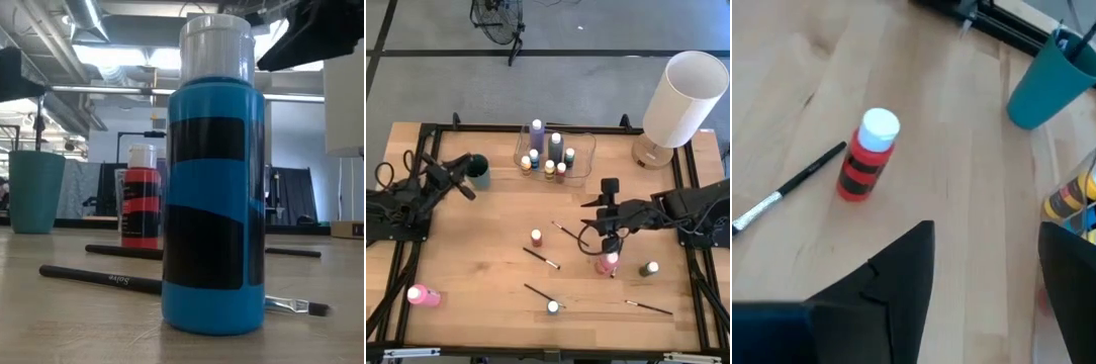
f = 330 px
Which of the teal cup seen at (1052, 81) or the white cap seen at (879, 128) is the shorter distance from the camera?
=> That's the white cap.
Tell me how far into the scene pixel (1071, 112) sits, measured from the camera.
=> Roughly 0.534 m.
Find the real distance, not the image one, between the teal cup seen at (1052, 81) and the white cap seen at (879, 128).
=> Approximately 0.257 m.
